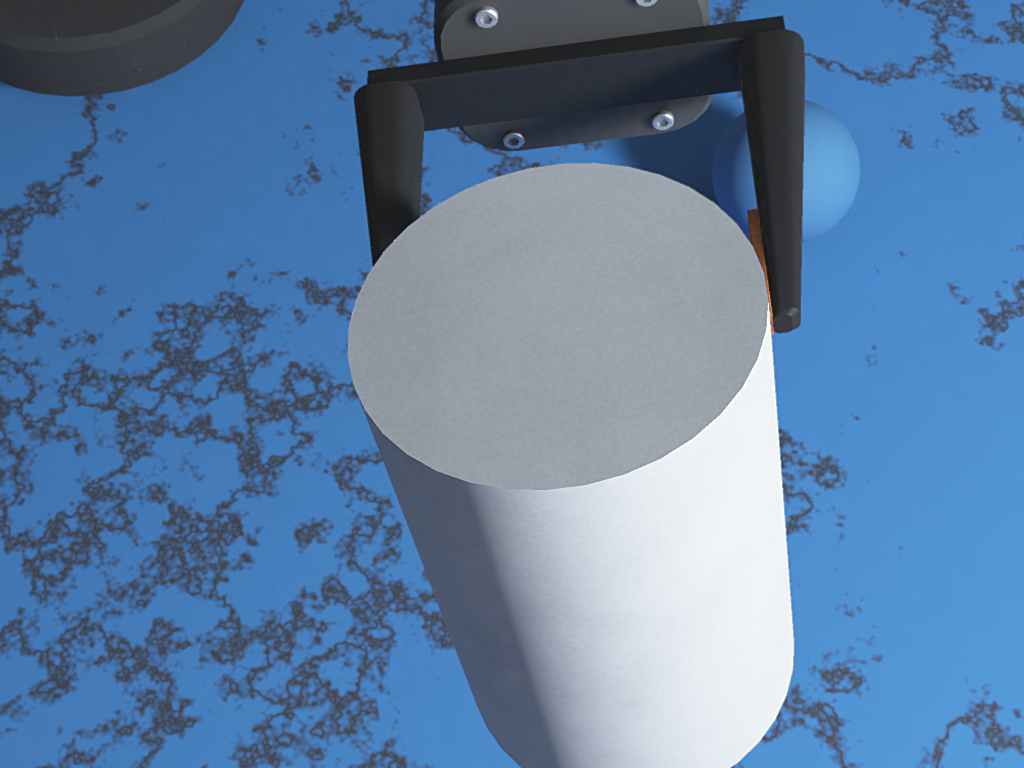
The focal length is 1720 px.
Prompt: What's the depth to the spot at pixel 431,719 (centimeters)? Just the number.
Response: 58.1

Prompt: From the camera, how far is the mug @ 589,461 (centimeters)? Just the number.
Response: 24.6

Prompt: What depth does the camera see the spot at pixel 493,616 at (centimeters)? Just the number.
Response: 28.1

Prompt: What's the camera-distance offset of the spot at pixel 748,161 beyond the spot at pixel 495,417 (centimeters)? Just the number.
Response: 39.1

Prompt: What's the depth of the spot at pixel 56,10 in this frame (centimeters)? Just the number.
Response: 70.0

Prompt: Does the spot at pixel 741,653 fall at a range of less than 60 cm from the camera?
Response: yep

